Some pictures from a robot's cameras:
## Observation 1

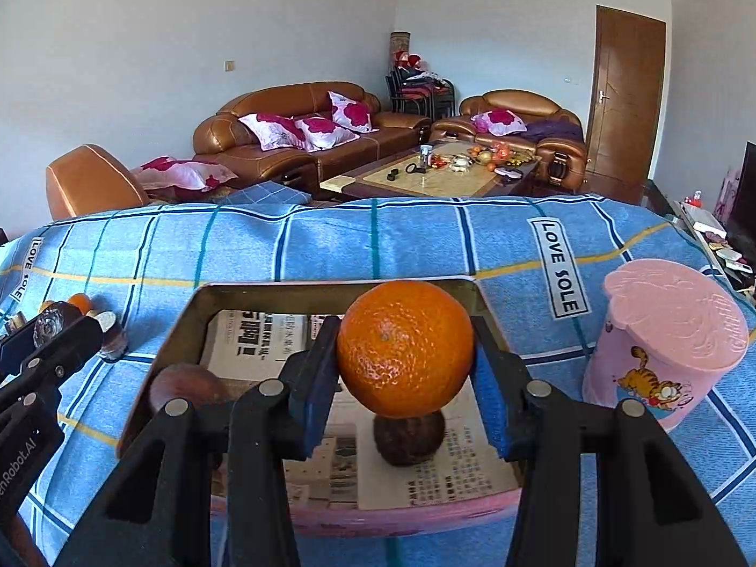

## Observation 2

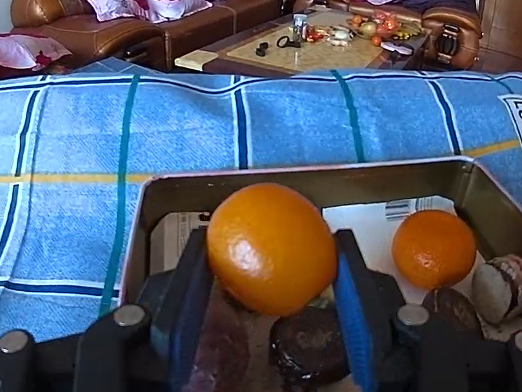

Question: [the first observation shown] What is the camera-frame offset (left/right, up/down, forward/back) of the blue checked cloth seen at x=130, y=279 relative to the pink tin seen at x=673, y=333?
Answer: 0.396 m to the left / 0.008 m up / 0.117 m forward

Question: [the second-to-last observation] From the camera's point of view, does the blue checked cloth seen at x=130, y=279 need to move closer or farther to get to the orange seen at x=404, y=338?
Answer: closer

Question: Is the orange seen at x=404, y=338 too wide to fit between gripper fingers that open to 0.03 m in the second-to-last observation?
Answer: yes

